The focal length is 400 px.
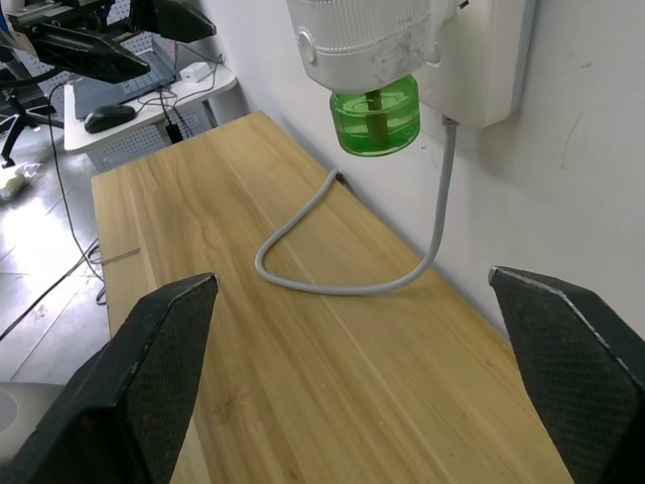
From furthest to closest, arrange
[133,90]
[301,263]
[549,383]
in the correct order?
[133,90], [301,263], [549,383]

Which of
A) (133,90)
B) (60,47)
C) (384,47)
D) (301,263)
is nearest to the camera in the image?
(384,47)

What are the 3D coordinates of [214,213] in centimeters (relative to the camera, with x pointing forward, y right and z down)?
(49.1, -14.0, -3.5)

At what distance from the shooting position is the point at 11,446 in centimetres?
32.4

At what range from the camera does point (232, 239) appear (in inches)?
17.65

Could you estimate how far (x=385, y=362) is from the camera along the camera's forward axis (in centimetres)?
30.5

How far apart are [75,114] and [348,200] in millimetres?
786

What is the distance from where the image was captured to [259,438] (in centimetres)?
28.3

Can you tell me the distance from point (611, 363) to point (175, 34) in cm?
33.3

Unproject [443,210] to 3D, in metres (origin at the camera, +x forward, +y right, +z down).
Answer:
(0.276, 0.083, -0.022)

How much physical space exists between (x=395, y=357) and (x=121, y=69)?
10.72 inches

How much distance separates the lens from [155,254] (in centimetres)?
45.2

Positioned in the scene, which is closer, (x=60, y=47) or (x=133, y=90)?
(x=60, y=47)

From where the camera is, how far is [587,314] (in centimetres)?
6.9

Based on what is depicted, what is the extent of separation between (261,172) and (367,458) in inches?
15.12

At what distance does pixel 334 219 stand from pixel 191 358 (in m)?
0.369

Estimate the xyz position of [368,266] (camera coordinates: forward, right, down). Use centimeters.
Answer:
(38.3, 4.1, 2.4)

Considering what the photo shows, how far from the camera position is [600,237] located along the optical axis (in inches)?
7.76

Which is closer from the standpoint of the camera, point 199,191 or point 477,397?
point 477,397

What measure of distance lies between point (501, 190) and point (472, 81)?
0.082 meters

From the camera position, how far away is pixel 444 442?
0.842ft

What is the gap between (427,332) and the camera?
12.42 inches

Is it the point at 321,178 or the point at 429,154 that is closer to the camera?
the point at 429,154
